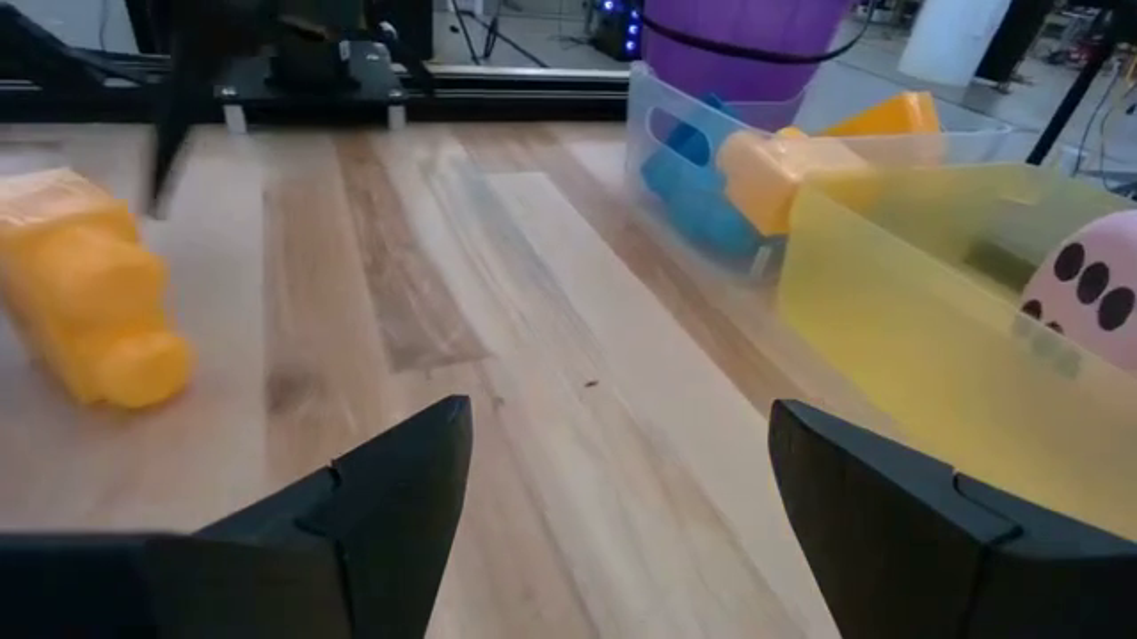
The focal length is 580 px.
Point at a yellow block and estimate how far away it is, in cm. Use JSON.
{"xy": [89, 311], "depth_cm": 16.5}
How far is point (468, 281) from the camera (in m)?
0.279
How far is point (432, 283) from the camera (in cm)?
27.5
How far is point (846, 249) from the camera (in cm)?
23.7
